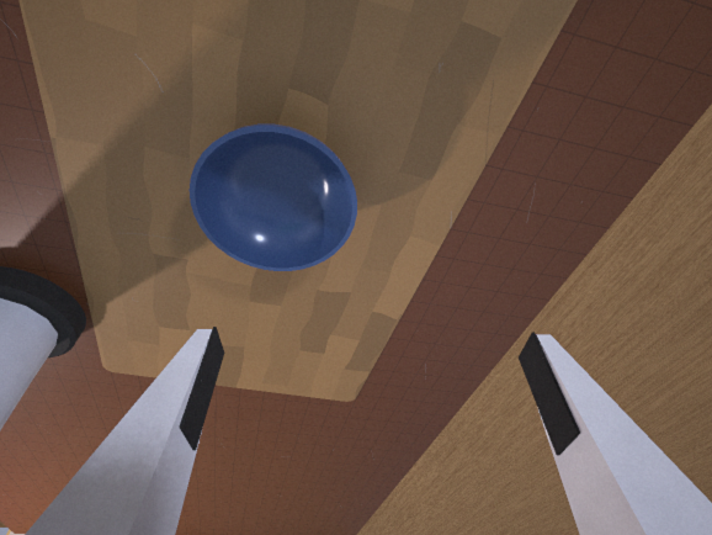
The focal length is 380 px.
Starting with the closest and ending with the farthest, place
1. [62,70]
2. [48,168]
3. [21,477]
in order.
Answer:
[62,70], [48,168], [21,477]

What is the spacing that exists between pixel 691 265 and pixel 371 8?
1.98 meters

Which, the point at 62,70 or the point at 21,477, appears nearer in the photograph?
the point at 62,70

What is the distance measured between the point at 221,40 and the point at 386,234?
0.503 ft

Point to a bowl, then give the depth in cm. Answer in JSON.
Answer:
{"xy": [274, 197], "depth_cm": 24.8}

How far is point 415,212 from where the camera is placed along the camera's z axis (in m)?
0.27

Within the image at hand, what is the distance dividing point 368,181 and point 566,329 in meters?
1.92

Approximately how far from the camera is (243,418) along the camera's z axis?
17.27 inches

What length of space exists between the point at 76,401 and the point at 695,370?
9.205 ft

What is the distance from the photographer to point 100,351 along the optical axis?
347 millimetres

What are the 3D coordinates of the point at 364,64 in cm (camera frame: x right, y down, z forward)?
(0.4, -10.8, 20.5)

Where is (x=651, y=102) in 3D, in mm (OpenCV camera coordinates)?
(171, -95, 227)

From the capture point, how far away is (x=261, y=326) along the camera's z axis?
0.33 metres

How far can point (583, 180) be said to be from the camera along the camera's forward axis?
258 millimetres

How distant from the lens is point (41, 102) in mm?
209

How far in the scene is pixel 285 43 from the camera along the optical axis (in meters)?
0.20

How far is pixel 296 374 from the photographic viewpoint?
384mm

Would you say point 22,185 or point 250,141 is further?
point 22,185
